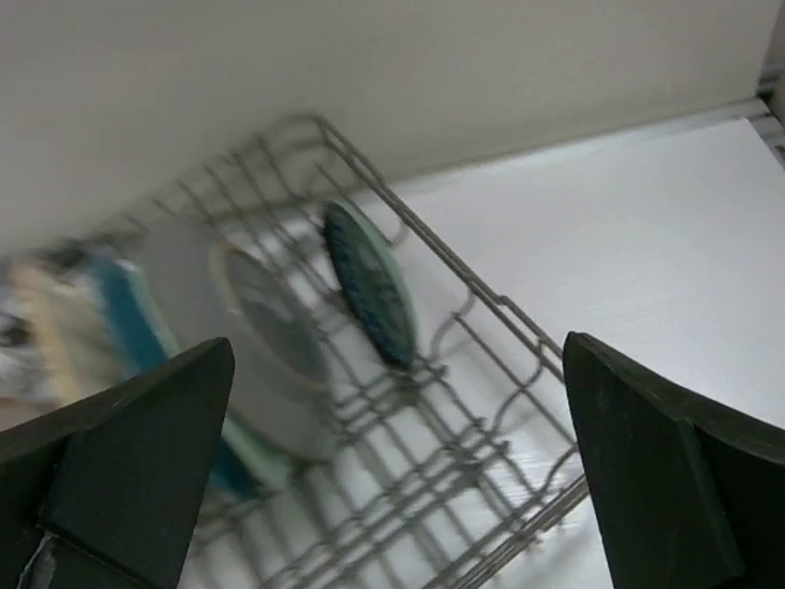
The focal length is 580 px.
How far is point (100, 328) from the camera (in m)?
0.403
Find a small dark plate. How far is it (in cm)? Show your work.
Pixel: (372, 286)
Edges: (336, 201), (407, 369)
Span in the image = sqrt((407 - 336)^2 + (369 - 201)^2) = 182 px
Actual span ≈ 15.1 cm
Distance from the camera = focal length * actual span / span in the image = 580 * 15.1 / 182 = 48.1 cm
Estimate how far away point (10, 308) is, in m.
0.593
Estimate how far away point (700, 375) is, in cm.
45.3
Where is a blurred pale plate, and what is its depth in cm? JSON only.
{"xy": [257, 342], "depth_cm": 36.4}
